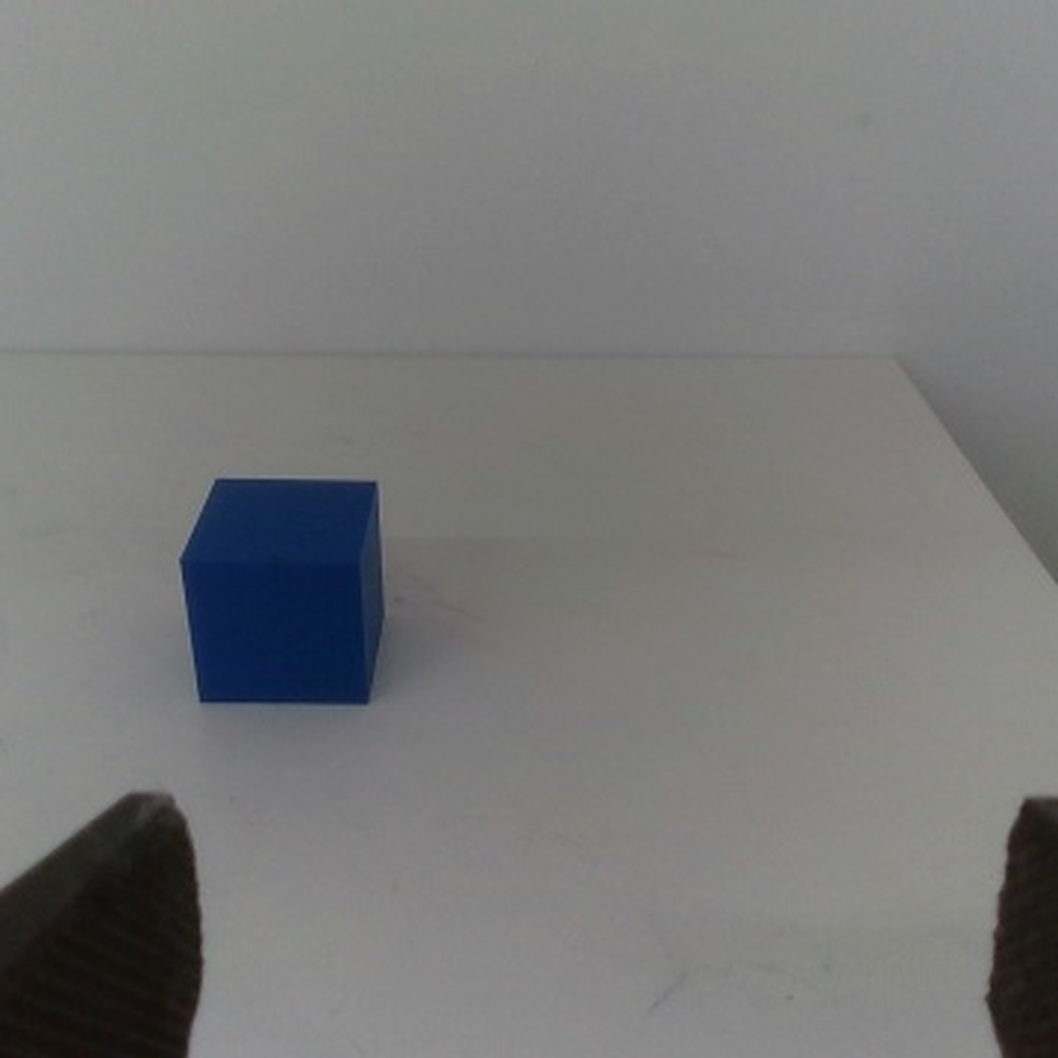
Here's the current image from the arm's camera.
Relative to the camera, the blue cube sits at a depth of 38 cm.
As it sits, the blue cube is 5 cm tall.
